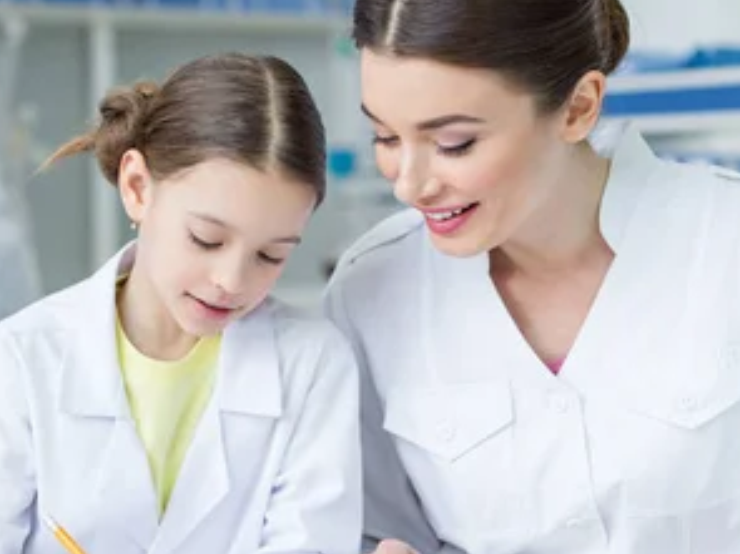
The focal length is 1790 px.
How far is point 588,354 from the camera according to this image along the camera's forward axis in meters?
1.59

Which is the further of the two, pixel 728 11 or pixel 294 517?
pixel 728 11

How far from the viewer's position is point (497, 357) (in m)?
1.62

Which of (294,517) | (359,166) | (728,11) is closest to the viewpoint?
(294,517)

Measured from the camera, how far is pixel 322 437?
61.7 inches

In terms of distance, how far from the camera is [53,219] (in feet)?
13.9

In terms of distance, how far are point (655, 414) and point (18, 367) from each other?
1.82 ft

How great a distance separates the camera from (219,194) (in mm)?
1523

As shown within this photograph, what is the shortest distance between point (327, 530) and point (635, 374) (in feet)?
0.99

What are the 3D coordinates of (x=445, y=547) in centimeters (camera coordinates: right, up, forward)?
(7, -25, 167)

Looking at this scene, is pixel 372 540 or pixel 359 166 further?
pixel 359 166

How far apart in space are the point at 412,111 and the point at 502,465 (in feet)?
1.12

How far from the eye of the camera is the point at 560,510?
1.59 m

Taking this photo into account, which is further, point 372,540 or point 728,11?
point 728,11

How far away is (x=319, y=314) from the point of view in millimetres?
1686

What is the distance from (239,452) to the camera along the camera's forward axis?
1.58m

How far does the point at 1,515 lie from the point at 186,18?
2.83 metres

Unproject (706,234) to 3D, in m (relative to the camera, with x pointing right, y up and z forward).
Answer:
(0.30, 0.04, 1.61)

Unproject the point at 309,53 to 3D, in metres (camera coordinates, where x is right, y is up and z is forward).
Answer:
(-0.16, 0.58, 4.66)

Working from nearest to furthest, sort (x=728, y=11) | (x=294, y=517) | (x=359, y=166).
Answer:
1. (x=294, y=517)
2. (x=359, y=166)
3. (x=728, y=11)

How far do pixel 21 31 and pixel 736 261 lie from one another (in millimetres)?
2660

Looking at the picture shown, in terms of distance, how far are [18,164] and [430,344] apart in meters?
2.54

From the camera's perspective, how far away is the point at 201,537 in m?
1.58
